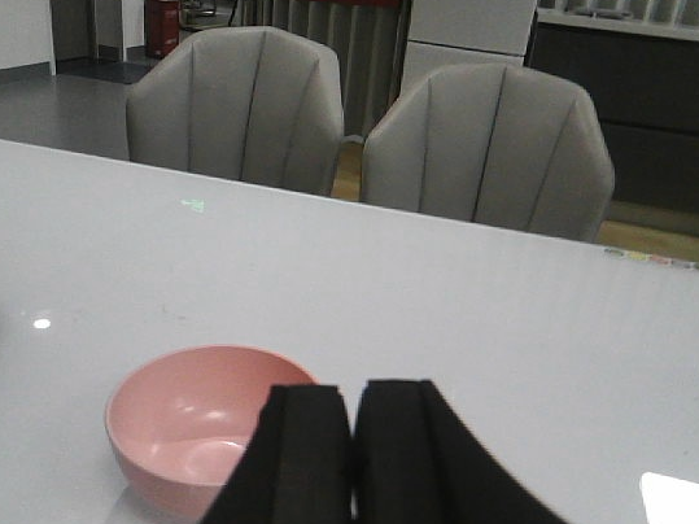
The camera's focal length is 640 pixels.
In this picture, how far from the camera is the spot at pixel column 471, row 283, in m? 0.728 meters
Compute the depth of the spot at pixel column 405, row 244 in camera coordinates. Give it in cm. 80.7 centimeters
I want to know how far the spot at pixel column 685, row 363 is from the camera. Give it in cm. 62.3 centimeters
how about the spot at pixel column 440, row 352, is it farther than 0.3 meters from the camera Yes
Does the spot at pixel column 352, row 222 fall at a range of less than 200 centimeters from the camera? Yes
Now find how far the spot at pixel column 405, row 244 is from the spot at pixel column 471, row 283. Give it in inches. 4.5 inches
